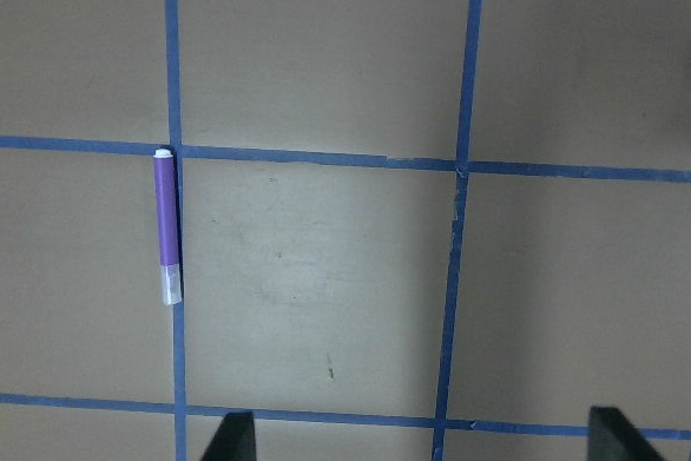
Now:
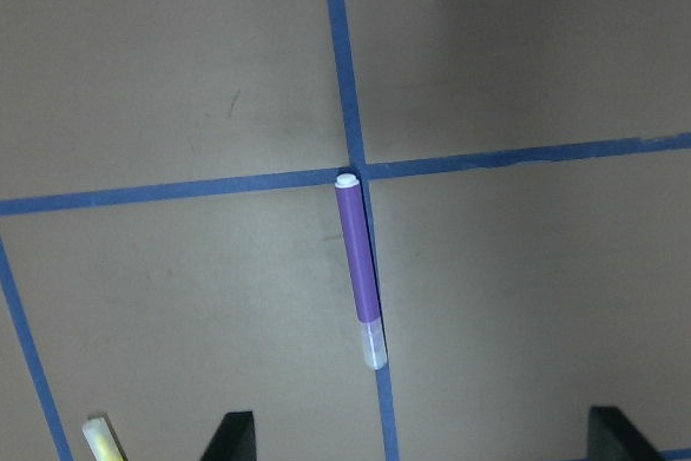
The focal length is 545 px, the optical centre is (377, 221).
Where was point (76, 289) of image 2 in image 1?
out of view
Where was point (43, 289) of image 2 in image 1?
out of view
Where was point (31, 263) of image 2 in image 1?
out of view
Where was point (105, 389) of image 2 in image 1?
out of view
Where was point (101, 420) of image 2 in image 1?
out of view
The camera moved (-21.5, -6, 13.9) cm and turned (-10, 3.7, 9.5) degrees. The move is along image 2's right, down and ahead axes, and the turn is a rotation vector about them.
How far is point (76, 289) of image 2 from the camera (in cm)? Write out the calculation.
Same point in image 1: out of view, so can't triangulate
Estimated depth ≈ 34.2 cm
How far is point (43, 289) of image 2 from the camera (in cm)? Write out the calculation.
Same point in image 1: out of view, so can't triangulate
Estimated depth ≈ 34.2 cm
